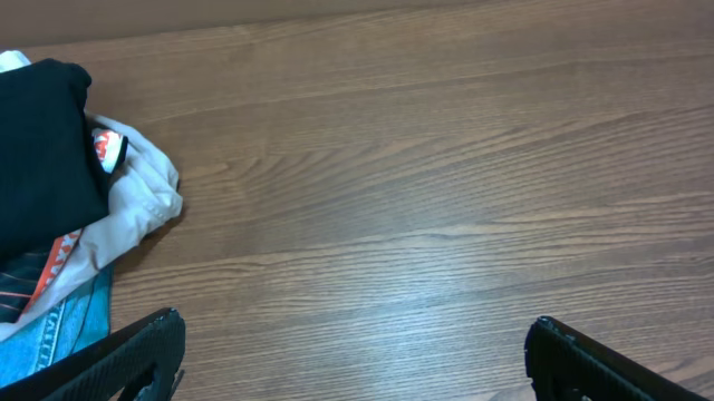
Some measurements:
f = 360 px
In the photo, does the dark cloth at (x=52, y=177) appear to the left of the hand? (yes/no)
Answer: yes
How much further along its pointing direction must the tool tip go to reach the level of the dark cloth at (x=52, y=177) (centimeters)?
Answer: 17.4cm
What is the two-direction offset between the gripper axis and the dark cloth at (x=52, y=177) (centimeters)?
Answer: 22.4cm to the left, then 2.8cm down
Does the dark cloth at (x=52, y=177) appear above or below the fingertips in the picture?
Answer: above
